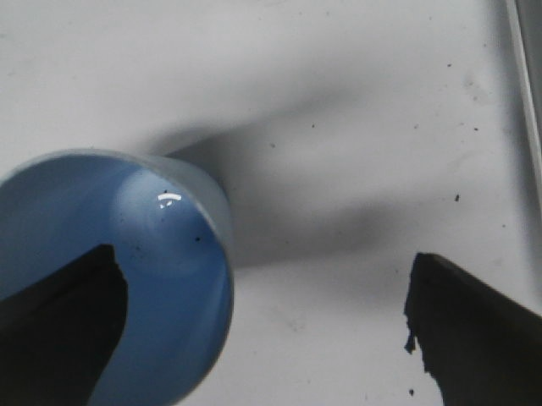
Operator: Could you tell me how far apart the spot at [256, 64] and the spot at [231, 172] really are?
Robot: About 0.049 m
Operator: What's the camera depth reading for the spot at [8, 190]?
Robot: About 0.110 m
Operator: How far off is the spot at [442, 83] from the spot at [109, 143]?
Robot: About 0.148 m
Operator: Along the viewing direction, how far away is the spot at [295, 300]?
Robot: About 0.195 m
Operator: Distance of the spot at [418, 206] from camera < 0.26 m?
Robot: Yes
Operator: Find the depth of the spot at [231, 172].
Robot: About 0.187 m
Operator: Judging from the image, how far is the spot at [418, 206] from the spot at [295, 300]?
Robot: About 0.071 m
